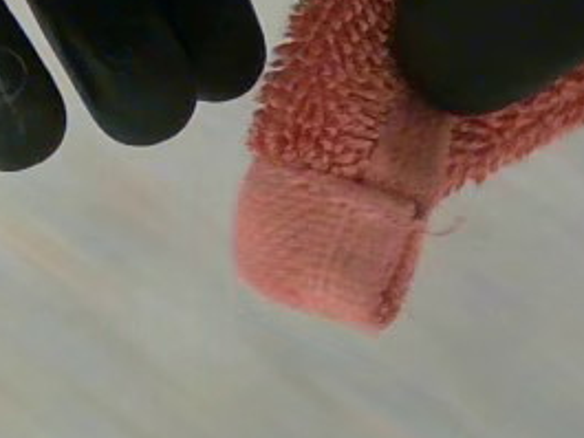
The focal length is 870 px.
> For this image, determine the depth of the surface at x=314, y=375.
1: 76.7cm 2: 168.6cm 3: 51.7cm 4: 113.7cm
3: 51.7cm
> Distance from the surface at x=80, y=276 to the surface at x=382, y=381?
1: 66.5cm 2: 35.4cm 3: 18.8cm 4: 125.2cm
3: 18.8cm
> How far off is the surface at x=311, y=403 from whoever took this picture?
1: 51.7cm 2: 29.4cm
1: 51.7cm
